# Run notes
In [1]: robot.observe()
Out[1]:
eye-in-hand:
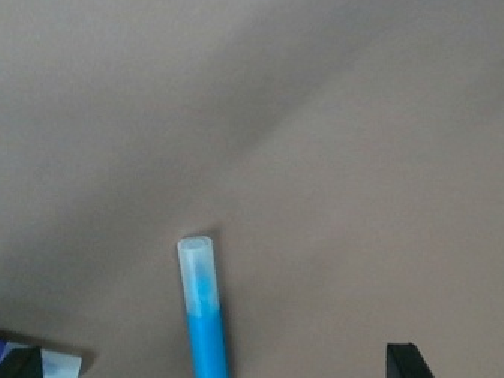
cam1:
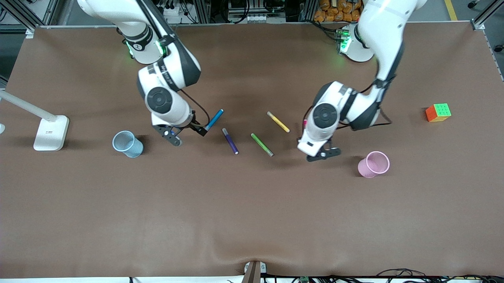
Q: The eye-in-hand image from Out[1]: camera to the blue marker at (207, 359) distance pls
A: Around 25.9 centimetres.
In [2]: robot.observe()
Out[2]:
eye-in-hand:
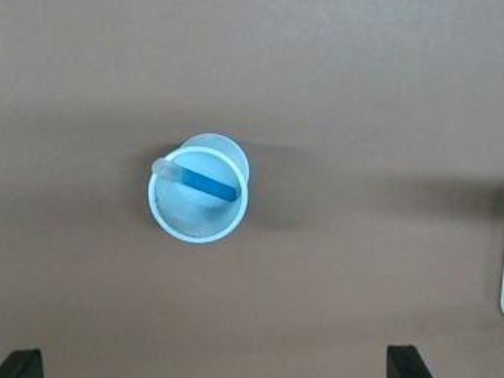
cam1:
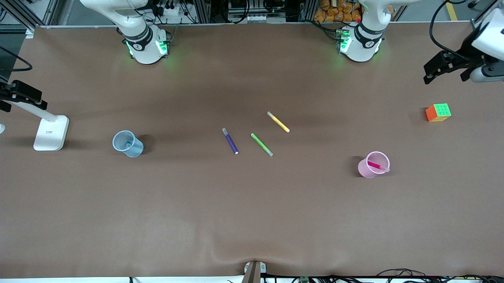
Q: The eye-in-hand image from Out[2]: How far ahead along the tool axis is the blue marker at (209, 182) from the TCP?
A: Around 42.4 centimetres.
